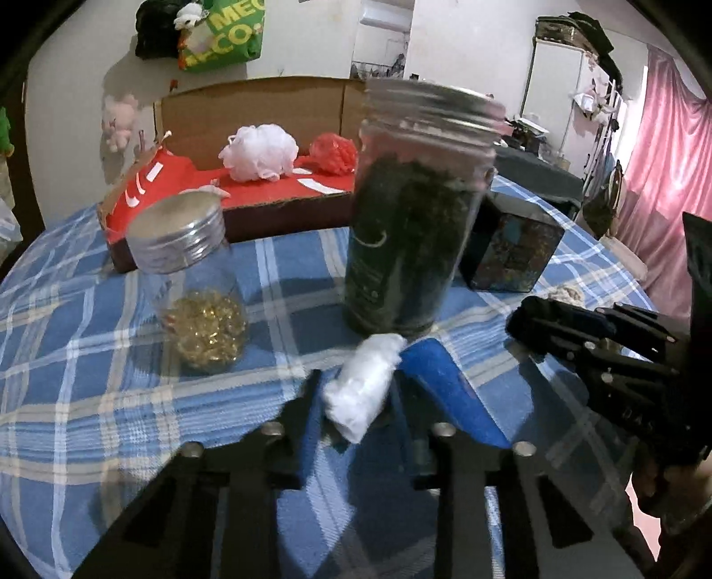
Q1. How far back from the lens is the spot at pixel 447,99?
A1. 63 millimetres

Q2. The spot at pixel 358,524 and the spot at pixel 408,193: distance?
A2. 125 millimetres

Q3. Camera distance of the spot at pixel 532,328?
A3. 143 millimetres

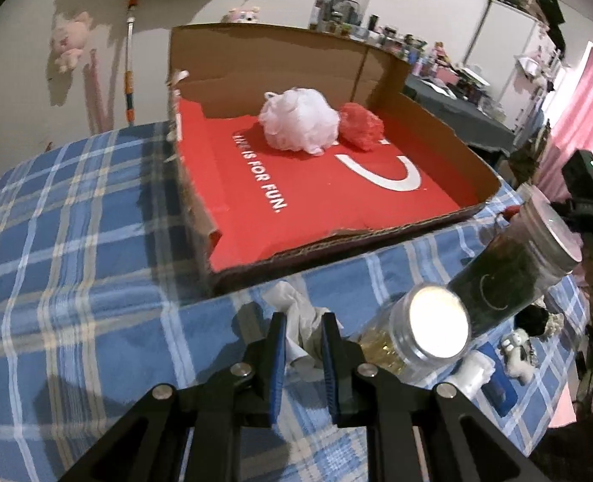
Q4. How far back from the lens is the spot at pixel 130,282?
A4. 154 millimetres

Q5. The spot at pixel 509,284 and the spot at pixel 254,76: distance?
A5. 355 millimetres

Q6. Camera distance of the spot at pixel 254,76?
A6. 293 millimetres

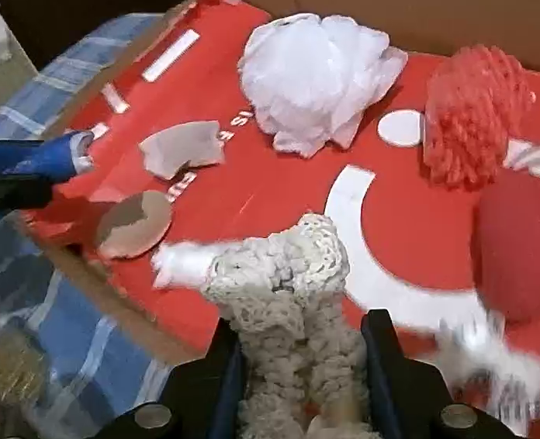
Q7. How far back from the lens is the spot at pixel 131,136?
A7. 343 millimetres

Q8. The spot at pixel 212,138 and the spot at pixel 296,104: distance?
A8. 87 millimetres

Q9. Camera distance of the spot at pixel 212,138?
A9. 327 millimetres

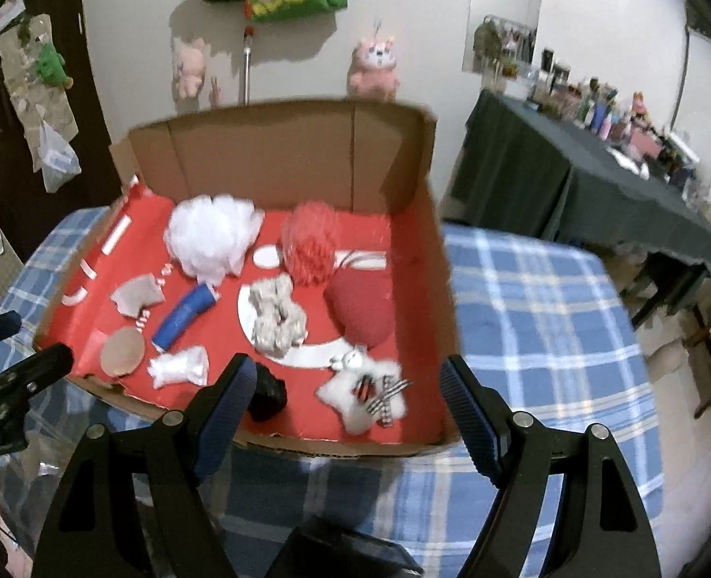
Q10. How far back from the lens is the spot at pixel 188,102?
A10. 970 millimetres

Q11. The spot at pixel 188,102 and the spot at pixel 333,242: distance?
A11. 1284 millimetres

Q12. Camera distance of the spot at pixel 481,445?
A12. 72 millimetres

